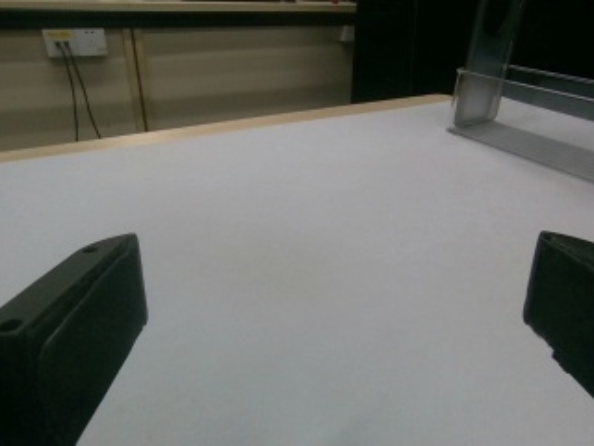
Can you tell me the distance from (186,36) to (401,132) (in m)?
1.205

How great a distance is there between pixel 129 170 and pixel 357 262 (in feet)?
0.749

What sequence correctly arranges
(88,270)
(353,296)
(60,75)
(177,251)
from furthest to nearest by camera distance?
(60,75), (177,251), (353,296), (88,270)

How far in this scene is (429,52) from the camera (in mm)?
1442

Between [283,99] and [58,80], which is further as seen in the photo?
[283,99]

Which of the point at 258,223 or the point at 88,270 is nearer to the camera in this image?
the point at 88,270

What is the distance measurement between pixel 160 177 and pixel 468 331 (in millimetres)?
272

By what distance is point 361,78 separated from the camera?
1469mm

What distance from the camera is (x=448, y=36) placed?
1356 mm

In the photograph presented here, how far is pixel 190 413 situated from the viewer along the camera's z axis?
0.166 metres

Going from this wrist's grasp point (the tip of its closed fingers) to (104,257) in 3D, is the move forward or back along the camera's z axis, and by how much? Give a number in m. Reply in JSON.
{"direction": "back", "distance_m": 0.036}

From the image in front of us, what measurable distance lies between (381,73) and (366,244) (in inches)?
53.58

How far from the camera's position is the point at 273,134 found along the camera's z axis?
0.461 m

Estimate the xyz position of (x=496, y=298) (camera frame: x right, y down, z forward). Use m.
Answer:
(0.117, 0.044, 0.237)

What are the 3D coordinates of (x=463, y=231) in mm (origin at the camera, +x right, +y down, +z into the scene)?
(124, 6, 300)

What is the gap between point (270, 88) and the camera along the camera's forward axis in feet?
5.658

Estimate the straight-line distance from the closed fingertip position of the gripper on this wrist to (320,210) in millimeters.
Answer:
204

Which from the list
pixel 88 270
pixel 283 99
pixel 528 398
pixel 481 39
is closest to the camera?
pixel 88 270

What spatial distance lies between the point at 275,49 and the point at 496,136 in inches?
53.95

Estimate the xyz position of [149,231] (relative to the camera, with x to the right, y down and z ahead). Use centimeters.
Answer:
(-10.3, 0.6, 28.1)

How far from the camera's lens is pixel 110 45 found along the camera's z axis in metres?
1.300

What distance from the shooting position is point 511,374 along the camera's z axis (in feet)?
0.626

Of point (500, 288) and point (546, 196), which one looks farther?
point (546, 196)

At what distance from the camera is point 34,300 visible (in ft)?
0.206

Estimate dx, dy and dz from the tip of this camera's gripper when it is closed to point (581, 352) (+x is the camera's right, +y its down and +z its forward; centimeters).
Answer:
(4.6, 1.7, -3.6)

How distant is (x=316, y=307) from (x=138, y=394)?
0.323 feet

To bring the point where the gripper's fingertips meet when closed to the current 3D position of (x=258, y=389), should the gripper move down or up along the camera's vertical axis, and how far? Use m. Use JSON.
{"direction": "down", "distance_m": 0.066}
